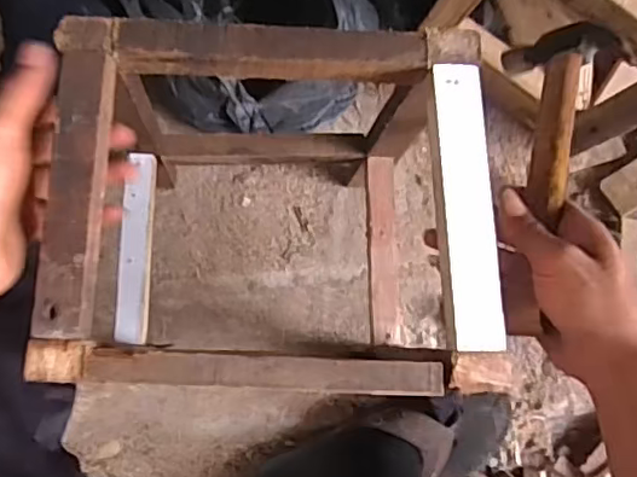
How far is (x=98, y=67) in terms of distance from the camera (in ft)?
1.257

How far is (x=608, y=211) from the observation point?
75.8 cm

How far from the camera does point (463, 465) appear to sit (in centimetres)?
69.6

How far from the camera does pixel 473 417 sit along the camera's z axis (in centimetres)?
69.2

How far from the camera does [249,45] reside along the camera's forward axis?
0.393 metres

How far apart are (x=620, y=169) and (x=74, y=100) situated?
606mm

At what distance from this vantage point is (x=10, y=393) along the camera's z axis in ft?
1.533

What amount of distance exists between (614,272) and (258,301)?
382 millimetres

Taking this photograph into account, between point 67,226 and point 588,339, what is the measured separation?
30.6 centimetres

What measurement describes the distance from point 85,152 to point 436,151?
0.671 ft

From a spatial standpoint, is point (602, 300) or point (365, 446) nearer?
point (602, 300)

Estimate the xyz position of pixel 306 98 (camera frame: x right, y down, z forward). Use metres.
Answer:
(-0.014, -0.153, 0.725)

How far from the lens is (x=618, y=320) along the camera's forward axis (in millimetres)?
395

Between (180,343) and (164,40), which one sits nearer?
(164,40)

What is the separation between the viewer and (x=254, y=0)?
708 mm

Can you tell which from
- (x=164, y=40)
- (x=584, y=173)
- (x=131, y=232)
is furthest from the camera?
(x=584, y=173)

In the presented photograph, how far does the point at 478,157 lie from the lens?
0.400 meters

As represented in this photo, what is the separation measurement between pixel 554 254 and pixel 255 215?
1.202 feet

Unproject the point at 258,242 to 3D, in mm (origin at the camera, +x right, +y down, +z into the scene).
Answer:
(-66, 4, 715)

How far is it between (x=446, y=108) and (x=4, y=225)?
10.15 inches

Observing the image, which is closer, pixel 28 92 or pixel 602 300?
pixel 28 92

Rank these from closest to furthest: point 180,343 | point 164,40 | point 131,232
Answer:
point 164,40 < point 131,232 < point 180,343

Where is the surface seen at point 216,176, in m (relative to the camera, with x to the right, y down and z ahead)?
(-0.111, -0.067, 0.722)
